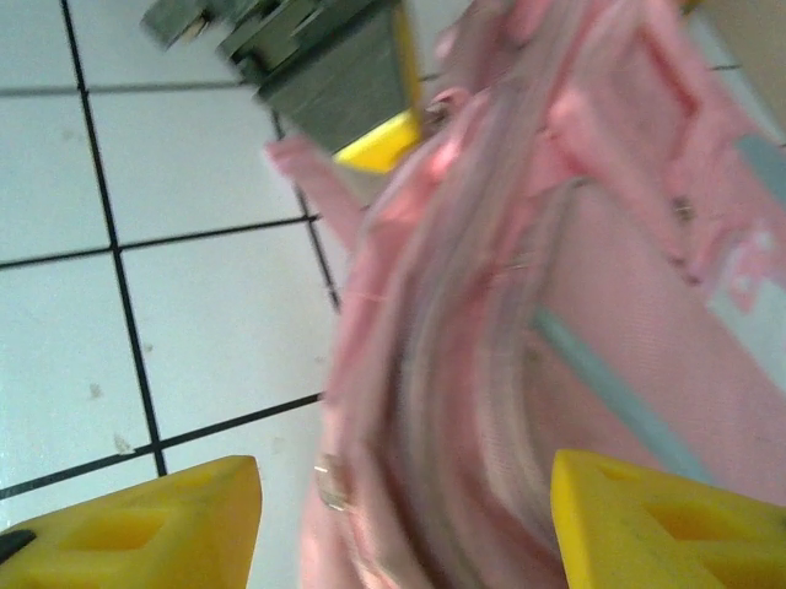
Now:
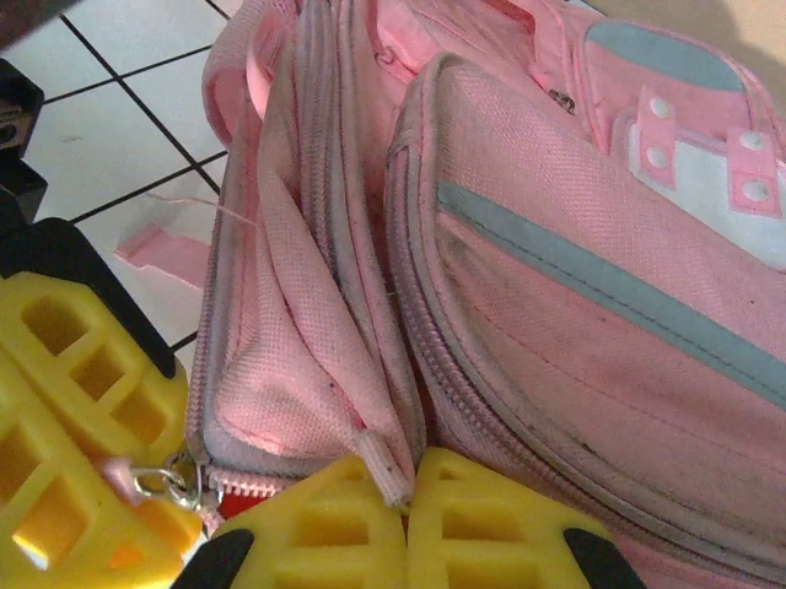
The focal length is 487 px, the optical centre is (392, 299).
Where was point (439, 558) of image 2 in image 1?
on the gripper
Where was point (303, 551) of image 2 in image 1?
on the gripper
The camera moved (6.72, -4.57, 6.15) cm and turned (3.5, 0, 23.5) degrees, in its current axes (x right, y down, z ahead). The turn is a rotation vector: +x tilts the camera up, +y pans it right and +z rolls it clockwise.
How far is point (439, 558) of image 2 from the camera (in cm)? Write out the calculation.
Match in image 1: it moves with the camera, so can't triangulate
Depth by eye ≈ 5.7 cm
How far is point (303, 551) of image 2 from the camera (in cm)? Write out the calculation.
Match in image 1: it moves with the camera, so can't triangulate
Depth by eye ≈ 5.9 cm
